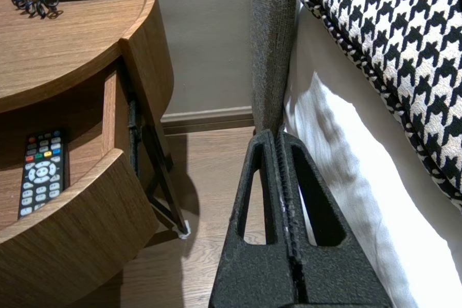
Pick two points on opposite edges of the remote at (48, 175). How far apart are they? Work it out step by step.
True size ≈ 5.7 cm
Edges: (22, 173), (67, 177)
Size in the image = √((67 - 22)² + (177 - 173)²) = 45 px
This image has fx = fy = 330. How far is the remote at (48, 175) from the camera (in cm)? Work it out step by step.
Distance = focal length × true size / size in the image = 330 × 5.7 / 45 = 41.8 cm
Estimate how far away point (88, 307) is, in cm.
79.1
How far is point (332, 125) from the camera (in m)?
0.383
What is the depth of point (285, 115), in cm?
63.6
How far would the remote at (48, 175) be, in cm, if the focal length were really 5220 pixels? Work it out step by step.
Distance = focal length × true size / size in the image = 5220 × 5.7 / 45 = 661.2 cm
